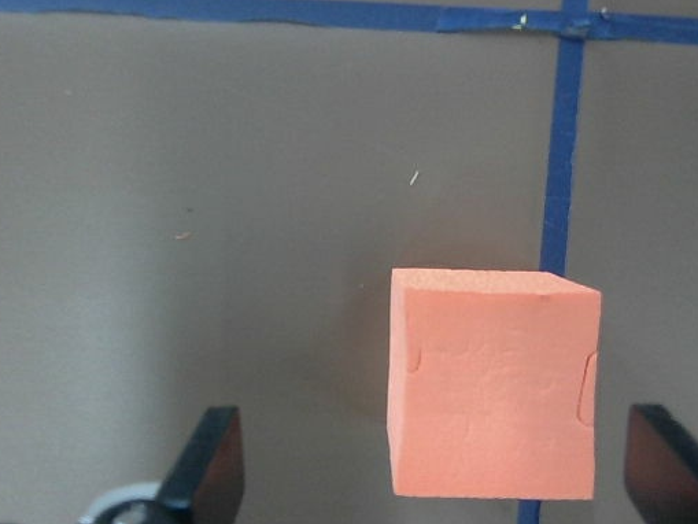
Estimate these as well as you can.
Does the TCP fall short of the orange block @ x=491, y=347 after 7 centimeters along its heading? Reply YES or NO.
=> NO
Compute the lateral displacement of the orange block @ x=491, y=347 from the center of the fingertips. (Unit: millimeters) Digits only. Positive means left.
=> -19
